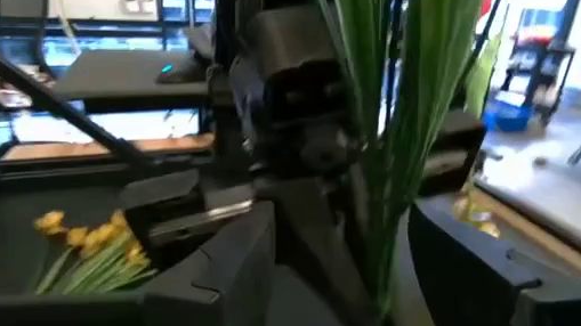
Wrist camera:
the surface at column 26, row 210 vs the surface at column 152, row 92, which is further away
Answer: the surface at column 152, row 92
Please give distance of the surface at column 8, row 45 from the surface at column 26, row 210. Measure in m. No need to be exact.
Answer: approx. 2.54 meters
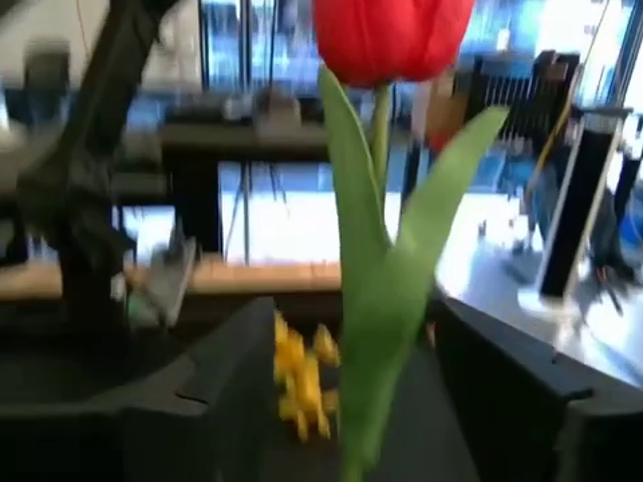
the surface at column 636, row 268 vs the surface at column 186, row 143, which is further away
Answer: the surface at column 636, row 268
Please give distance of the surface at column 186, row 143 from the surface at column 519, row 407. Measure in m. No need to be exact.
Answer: approx. 0.68 meters
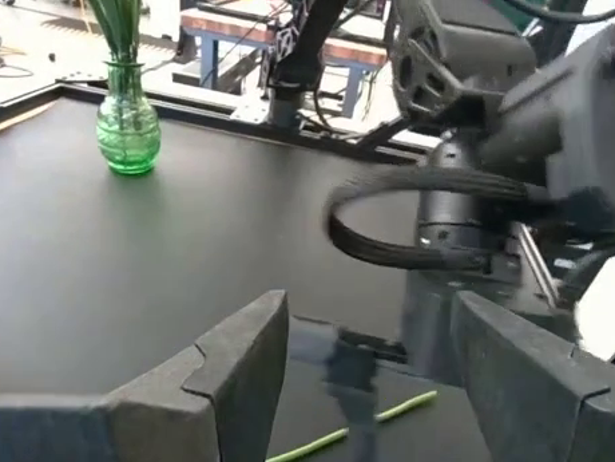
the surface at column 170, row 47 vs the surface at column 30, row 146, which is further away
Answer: the surface at column 170, row 47
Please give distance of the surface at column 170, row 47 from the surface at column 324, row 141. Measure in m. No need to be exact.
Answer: approx. 4.93 meters
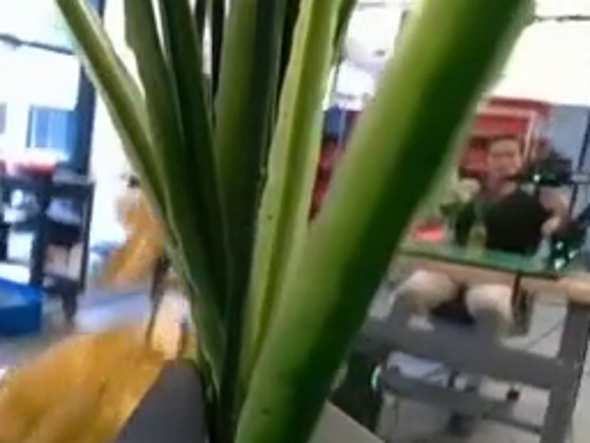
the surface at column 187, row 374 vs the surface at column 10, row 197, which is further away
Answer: the surface at column 10, row 197
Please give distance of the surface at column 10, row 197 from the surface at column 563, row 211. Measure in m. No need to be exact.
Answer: approx. 2.74 meters
